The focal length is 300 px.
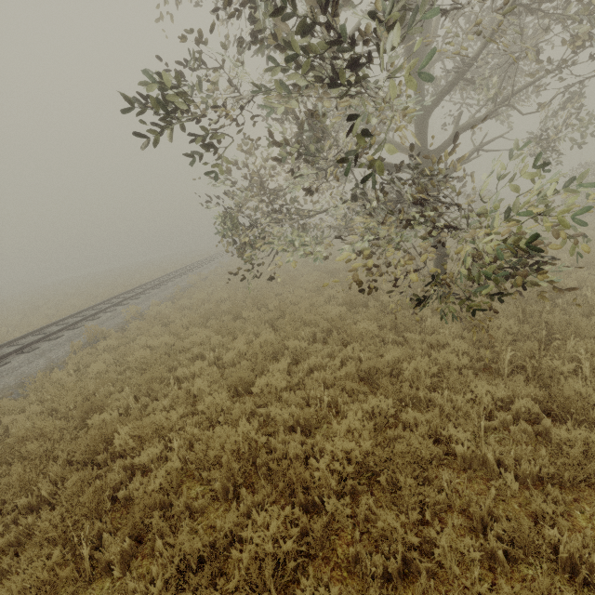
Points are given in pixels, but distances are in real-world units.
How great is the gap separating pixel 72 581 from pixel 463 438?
5.02m

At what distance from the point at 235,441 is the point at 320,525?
6.69 ft

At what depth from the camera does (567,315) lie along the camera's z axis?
703 centimetres

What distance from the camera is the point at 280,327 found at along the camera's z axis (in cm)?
938

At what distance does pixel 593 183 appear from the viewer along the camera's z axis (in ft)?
10.6

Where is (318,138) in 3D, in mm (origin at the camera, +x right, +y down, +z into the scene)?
(433, -3297, 6152)

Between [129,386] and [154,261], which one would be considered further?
[154,261]

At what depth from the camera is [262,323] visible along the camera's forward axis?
401 inches

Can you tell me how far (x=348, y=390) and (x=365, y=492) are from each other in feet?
5.97

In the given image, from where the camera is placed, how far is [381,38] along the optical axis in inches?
119

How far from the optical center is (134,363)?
8797mm

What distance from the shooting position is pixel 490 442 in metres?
4.19

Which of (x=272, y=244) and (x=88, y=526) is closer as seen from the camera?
(x=88, y=526)

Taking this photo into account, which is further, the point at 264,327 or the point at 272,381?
the point at 264,327

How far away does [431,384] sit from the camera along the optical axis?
555 centimetres

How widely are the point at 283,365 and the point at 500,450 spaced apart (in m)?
4.08

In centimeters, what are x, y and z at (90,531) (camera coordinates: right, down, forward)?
(-265, 300, 381)

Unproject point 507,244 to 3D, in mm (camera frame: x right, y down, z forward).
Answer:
(2630, -659, 3732)

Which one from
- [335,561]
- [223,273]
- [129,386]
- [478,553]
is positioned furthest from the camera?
[223,273]

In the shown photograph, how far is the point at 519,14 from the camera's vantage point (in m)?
6.32

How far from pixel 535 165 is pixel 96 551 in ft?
24.3

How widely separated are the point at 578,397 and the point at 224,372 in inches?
274

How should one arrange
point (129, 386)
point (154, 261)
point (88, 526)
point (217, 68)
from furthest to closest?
point (154, 261)
point (129, 386)
point (217, 68)
point (88, 526)
